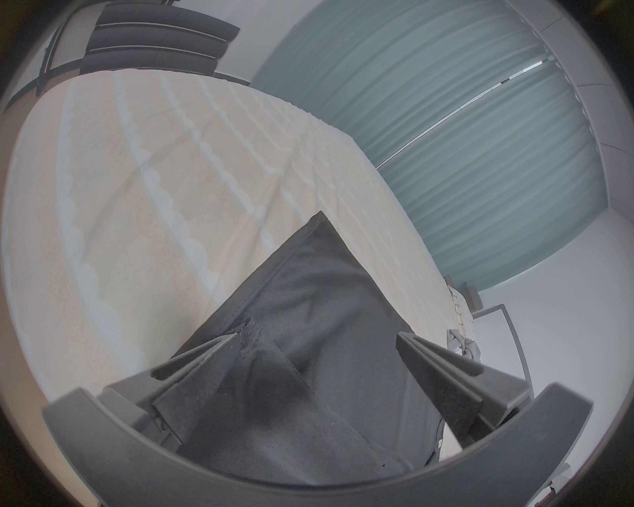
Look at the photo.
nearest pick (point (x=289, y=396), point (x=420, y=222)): point (x=289, y=396)
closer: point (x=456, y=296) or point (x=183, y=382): point (x=183, y=382)
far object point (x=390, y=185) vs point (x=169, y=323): point (x=390, y=185)
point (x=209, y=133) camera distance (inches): 7
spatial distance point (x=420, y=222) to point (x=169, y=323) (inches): 67
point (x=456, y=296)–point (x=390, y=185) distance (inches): 45
